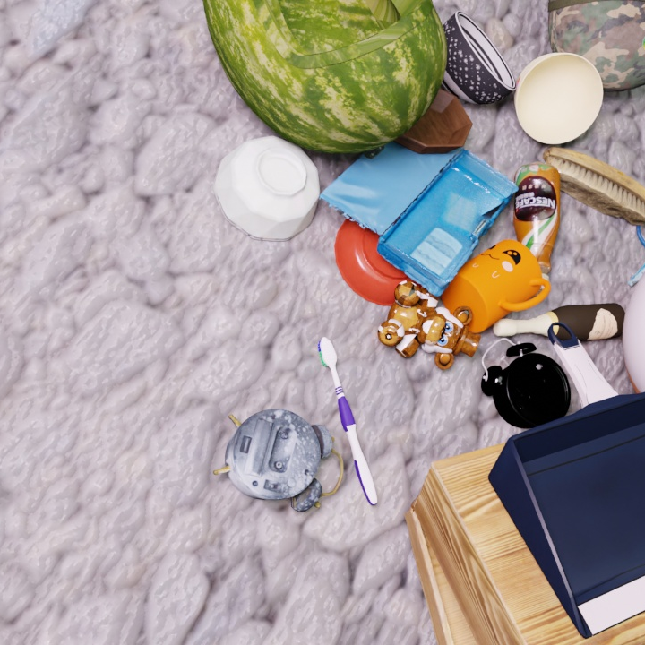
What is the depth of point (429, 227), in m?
0.944
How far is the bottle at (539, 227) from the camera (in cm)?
103.8
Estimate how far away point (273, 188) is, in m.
0.861
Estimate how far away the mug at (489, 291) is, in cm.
96.0
